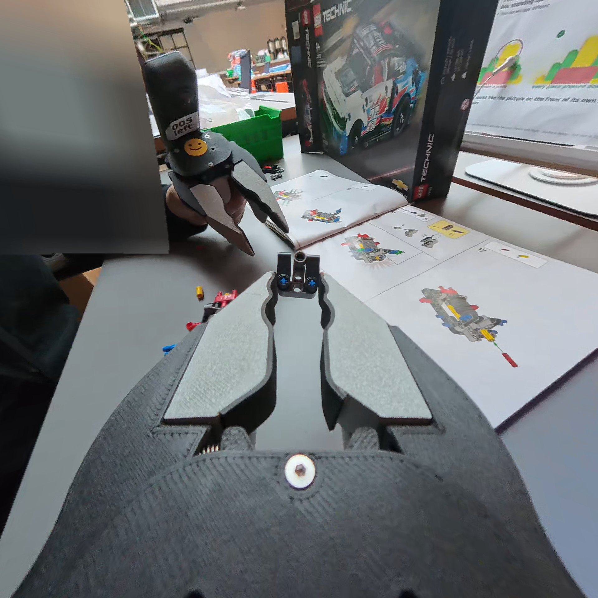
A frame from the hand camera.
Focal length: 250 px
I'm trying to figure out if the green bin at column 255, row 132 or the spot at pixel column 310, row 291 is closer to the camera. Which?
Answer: The spot at pixel column 310, row 291.
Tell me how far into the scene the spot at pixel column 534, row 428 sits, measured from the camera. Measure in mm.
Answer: 156 mm.
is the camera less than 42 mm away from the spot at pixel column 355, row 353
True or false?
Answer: False.
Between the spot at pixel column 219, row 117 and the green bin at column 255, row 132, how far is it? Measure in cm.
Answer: 13.1 cm.
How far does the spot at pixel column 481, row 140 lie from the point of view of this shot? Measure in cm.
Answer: 32.8 cm.
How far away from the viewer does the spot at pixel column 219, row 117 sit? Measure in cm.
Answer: 66.0 cm.
